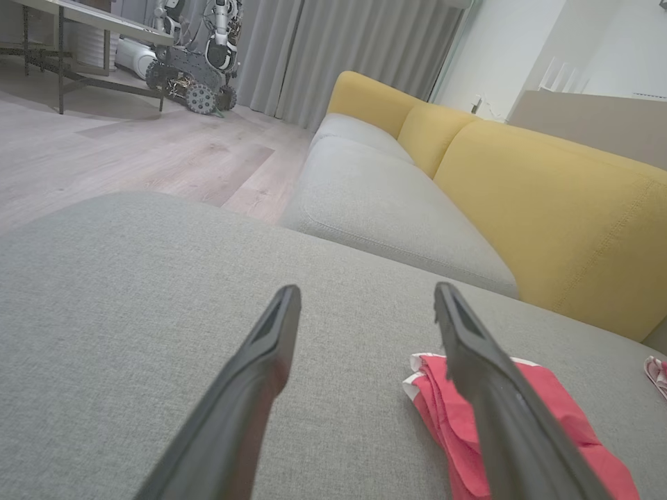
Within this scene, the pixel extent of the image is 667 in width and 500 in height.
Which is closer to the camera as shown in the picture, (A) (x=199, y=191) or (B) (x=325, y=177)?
(B) (x=325, y=177)

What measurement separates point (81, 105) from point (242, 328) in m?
2.15

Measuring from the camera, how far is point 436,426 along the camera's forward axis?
9.01 inches

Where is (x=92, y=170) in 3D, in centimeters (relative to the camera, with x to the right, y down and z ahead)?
(-85.6, -28.3, 128.1)

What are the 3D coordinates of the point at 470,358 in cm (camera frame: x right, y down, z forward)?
(3.0, 2.4, 7.2)

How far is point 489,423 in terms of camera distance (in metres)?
0.06

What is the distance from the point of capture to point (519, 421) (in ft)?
0.18

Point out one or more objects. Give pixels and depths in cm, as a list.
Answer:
- yellow-backed sofa [566, 201]: 75.1 cm

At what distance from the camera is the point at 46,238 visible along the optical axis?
34.2 cm

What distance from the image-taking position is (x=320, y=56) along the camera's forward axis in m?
3.32

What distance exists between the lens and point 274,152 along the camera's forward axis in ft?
7.68

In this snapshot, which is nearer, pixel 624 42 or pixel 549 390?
pixel 549 390

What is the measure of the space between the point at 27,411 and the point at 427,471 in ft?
0.82

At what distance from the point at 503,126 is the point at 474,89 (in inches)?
48.92

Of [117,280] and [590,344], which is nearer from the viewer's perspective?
[117,280]

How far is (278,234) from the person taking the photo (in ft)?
1.61

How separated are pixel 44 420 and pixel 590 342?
63.4 centimetres

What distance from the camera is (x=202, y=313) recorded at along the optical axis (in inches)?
11.62
